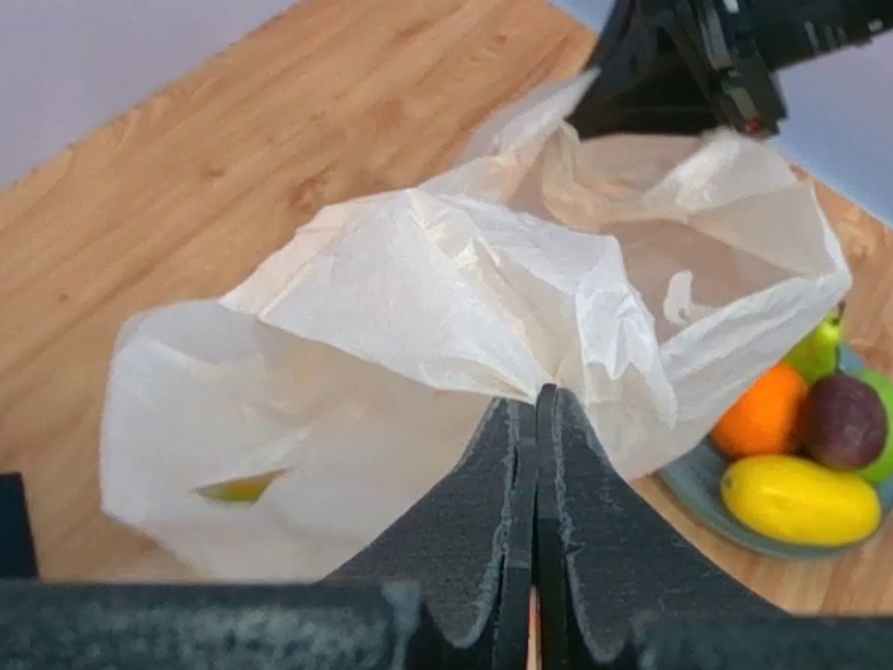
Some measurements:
Q: I'd like to know the width of the yellow fruit at (811, 507). [centimeters] Number only.
A: 5.6
Q: How long is the yellow fruit at (811, 507) please in centimeters? Number only.
A: 11.0
Q: distance camera the yellow fruit at (811, 507)
[centimeters] Number only.
A: 64.1
Q: How far from the camera would you say the green apple at (824, 361) is in centimeters? Number only.
A: 68.9
Q: Could you work out the distance between the yellow fruit at (811, 507) and the green apple at (824, 361) in centimeters? Number only.
A: 10.7
